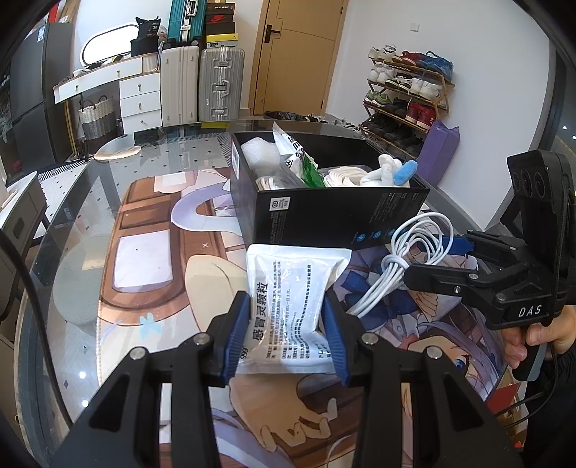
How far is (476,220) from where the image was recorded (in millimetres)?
1124

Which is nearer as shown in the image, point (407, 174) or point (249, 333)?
point (249, 333)

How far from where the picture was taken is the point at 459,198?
3.988ft

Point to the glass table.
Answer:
[72,223]

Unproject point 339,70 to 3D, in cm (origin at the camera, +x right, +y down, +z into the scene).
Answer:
(59.5, -190.7, 191.4)

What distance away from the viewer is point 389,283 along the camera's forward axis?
0.451 ft

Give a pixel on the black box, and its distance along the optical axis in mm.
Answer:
(324,212), 159 mm

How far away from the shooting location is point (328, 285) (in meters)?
0.120

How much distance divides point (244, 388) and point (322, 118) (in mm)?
2510

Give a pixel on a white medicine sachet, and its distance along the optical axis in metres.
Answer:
(292, 288), 0.120 metres

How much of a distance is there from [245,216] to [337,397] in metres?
0.149

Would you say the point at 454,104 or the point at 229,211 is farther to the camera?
the point at 454,104

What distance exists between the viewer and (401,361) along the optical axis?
6.8 centimetres

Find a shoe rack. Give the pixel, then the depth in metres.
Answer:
(407, 94), 1.114 metres

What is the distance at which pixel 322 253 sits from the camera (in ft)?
0.417

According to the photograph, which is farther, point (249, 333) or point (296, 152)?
point (296, 152)

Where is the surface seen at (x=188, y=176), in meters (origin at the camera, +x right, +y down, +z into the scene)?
(-0.132, -0.085, 0.269)

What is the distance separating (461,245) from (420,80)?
150.2 centimetres

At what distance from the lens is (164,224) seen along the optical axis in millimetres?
200

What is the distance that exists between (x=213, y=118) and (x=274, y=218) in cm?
180.2

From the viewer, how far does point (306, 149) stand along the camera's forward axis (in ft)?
0.792

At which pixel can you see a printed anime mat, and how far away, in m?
(155, 259), 0.168 m
